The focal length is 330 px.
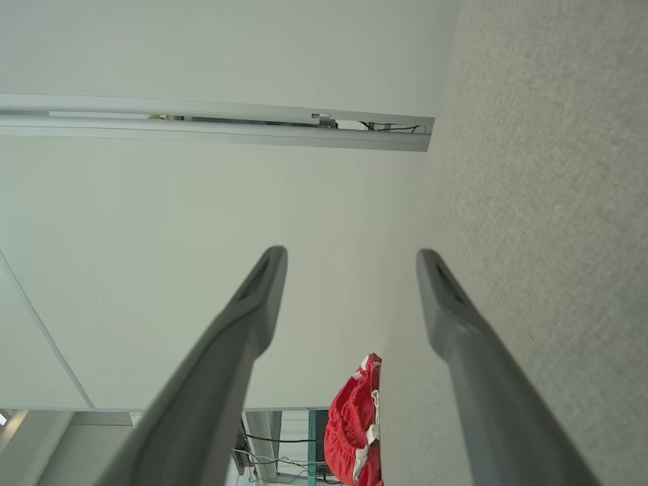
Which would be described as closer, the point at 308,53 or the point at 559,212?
the point at 559,212

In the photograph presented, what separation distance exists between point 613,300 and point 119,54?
75.8 centimetres

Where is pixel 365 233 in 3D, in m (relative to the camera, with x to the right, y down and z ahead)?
(0.101, -0.023, 0.797)

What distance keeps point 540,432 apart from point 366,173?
0.683m

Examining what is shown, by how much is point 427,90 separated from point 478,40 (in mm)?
416

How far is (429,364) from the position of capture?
1.009ft

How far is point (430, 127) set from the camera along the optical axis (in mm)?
654

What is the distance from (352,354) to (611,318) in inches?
40.19

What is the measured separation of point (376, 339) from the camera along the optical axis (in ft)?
3.376

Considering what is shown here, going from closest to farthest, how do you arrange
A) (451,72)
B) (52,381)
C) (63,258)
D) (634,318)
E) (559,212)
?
(634,318) < (559,212) < (451,72) < (63,258) < (52,381)

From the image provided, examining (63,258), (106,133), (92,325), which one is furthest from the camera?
(92,325)

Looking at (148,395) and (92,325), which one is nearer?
(92,325)

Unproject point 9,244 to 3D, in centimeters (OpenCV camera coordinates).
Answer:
(-75.3, 0.2, 83.0)

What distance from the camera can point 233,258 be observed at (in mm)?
852

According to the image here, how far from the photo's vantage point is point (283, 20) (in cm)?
55.5

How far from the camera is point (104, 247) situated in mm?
834

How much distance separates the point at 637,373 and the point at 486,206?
0.414 feet

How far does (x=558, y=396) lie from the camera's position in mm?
142

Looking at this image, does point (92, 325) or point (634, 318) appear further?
point (92, 325)

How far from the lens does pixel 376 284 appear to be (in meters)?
0.893

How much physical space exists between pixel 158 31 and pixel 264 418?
4.559 feet

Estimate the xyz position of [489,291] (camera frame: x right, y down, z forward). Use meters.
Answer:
(0.106, 0.031, 0.203)

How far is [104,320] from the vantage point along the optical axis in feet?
3.206
